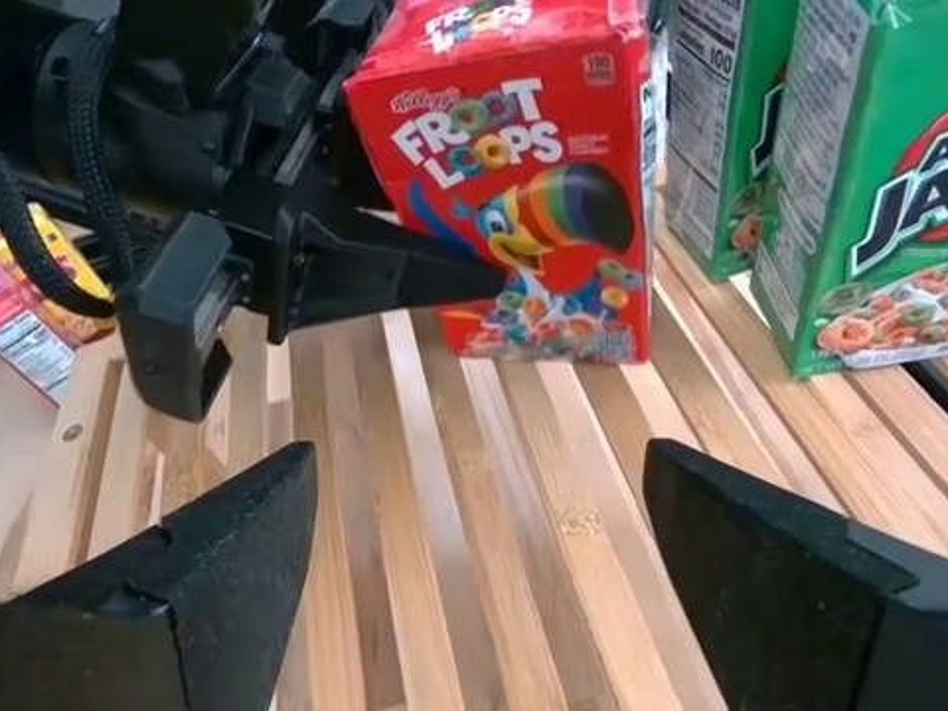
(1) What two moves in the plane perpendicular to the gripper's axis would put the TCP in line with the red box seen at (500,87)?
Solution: right 0.8 cm, up 6.3 cm
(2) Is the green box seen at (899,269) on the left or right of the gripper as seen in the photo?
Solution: right
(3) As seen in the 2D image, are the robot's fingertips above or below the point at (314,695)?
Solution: above
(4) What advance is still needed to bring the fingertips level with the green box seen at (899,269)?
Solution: 7.6 cm
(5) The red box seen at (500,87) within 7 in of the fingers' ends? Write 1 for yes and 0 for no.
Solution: 1
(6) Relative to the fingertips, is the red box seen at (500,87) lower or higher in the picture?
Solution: higher
